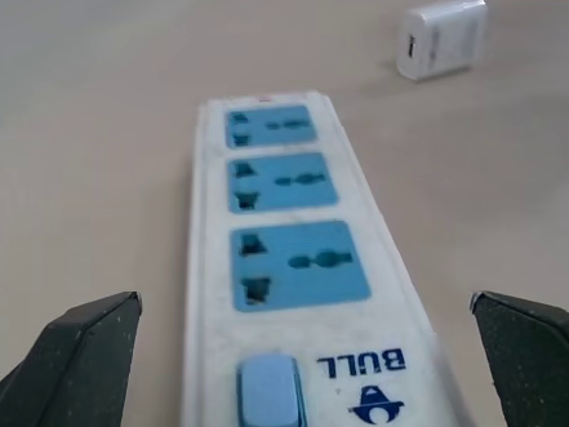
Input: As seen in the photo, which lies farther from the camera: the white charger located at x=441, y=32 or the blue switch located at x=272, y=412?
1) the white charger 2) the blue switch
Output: 1
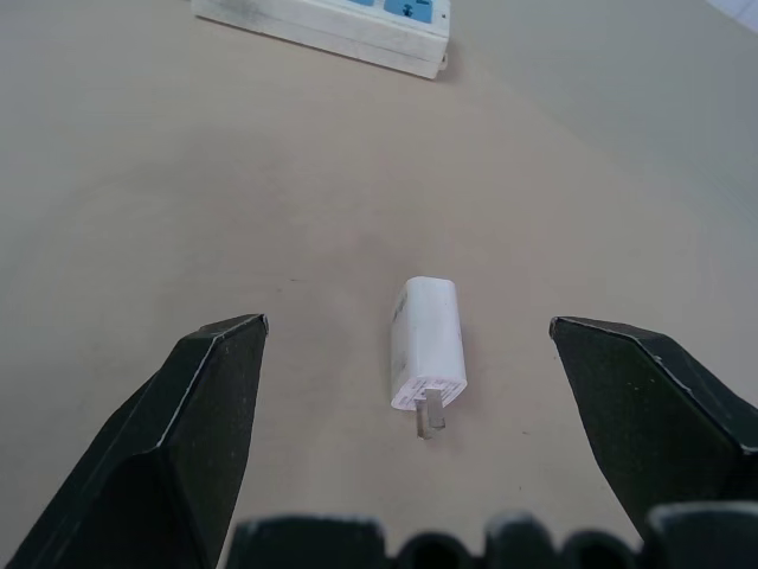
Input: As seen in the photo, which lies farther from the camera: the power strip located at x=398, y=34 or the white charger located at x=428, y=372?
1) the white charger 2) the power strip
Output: 2
